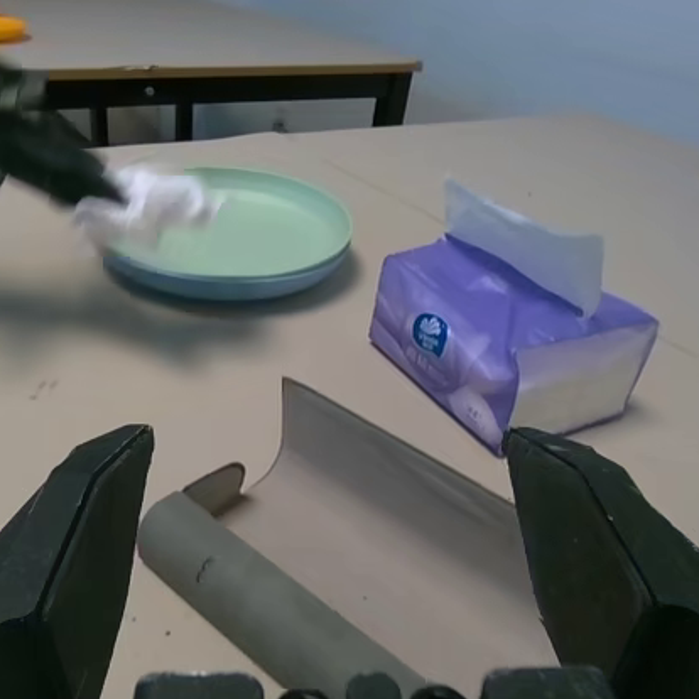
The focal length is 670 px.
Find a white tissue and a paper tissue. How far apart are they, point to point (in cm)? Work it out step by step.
White tissue: at (563, 264), depth ≈ 31.3 cm
Paper tissue: at (495, 314), depth ≈ 33.5 cm
Gap across the image ≈ 3.3 cm
Depth gap = 33.5 − 31.3 = 2.2 cm
Total distance = √(gap across the image² + depth gap²) = √(3.3² + 2.2²) = 4.0 cm
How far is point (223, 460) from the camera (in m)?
0.31
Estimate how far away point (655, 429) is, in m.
0.36
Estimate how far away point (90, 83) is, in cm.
111.9
